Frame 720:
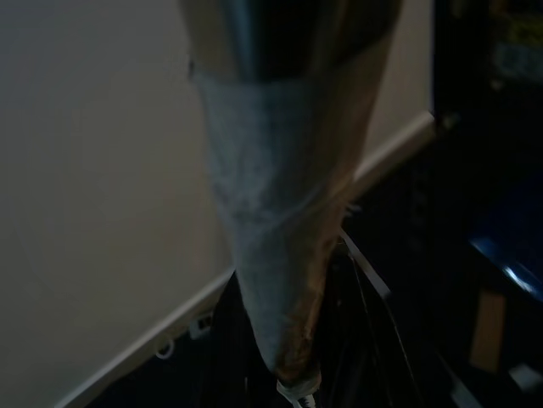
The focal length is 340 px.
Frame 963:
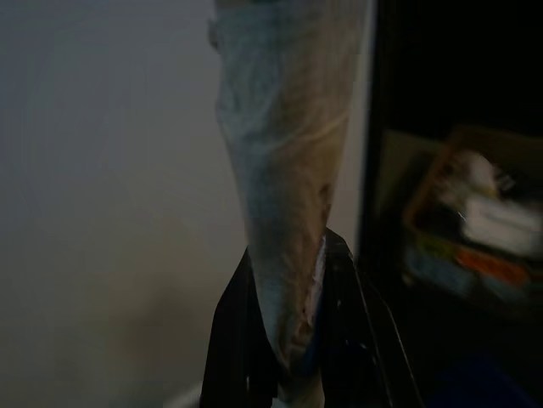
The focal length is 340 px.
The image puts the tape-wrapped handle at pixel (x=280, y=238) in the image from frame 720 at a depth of 6.0 centimeters.
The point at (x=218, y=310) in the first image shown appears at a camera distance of 7.5 centimeters.
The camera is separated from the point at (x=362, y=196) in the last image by 47.7 centimeters.
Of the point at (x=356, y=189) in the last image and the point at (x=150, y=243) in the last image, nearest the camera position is the point at (x=150, y=243) in the last image.
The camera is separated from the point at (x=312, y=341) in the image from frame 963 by 6.7 centimeters.
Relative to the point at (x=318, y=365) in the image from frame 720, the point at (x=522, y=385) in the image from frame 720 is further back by 42.7 centimeters.
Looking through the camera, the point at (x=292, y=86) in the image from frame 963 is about 5.8 centimeters away.
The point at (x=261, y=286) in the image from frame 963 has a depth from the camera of 6.2 centimeters.
